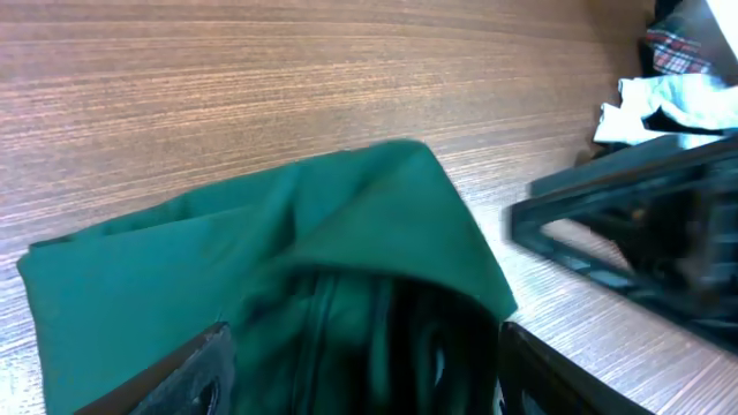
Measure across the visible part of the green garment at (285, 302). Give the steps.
Physical size ~ 27.7 cm
Endpoints: (39, 351), (496, 261)
Size in pixels = sqrt((496 - 39)**2 + (351 - 261)**2) = 466 px
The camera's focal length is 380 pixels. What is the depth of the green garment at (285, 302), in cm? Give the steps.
Distance = focal length * physical size / size in pixels = 380 * 27.7 / 466 = 22.6 cm
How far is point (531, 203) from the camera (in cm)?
14.1
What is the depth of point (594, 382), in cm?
6.4
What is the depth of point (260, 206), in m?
0.233
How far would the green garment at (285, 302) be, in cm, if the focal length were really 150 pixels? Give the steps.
Distance = focal length * physical size / size in pixels = 150 * 27.7 / 466 = 8.9 cm
